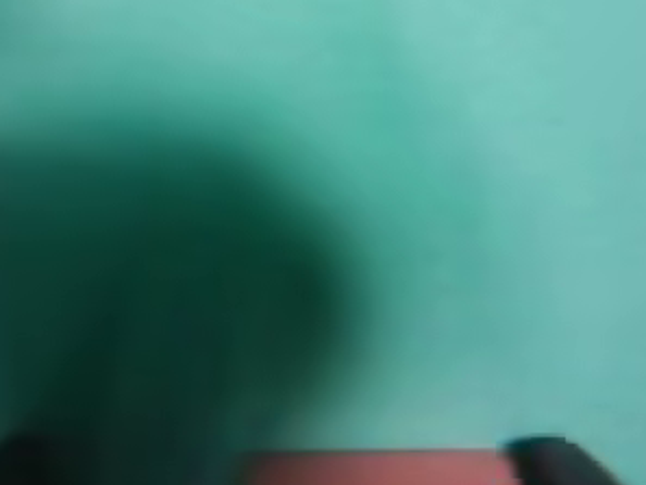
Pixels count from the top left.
So how far away from us is pixel (627, 16) in this picture in centimeters?
Answer: Approximately 10.9 centimetres.
So how far away from us is pixel (375, 3) in this picture in centimeters?
Answer: Approximately 10.7 centimetres.
So how far away from us is pixel (607, 14) in this picture in centimeters?
Answer: Approximately 10.9 centimetres.
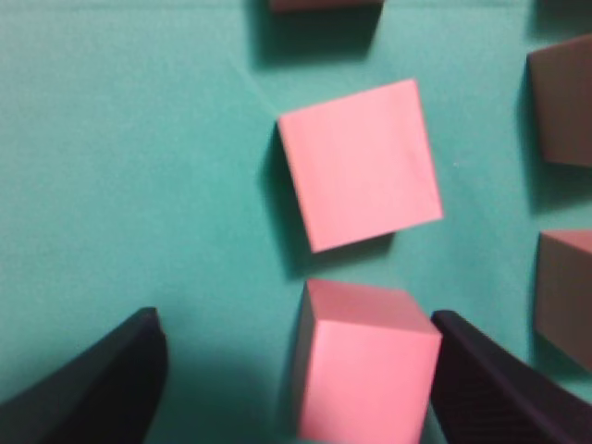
So how far away from us is the cubes at (365, 365) in this picture in centimeters?
Answer: Approximately 10.7 centimetres.
So how far away from us is pixel (276, 161) in this picture in centimeters?
Answer: Approximately 12.6 centimetres.
So how far away from us is pixel (208, 220) in this picture in centimeters?
Answer: Approximately 12.8 centimetres.
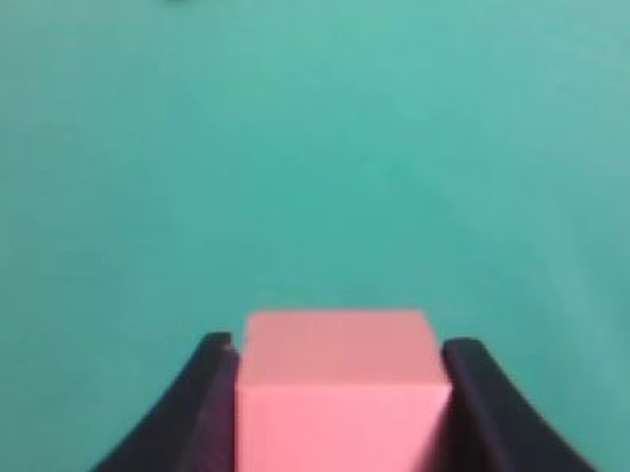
So how far away from us is pixel (106, 422) in this picture in centimeters?
Answer: Approximately 27.6 centimetres.
So how far away from us is the pink cube at (339, 438) in this picture in centimeters?
Answer: Approximately 10.3 centimetres.
So how far away from us is pixel (122, 285) in this picture in centimeters?
Answer: Approximately 27.0 centimetres.
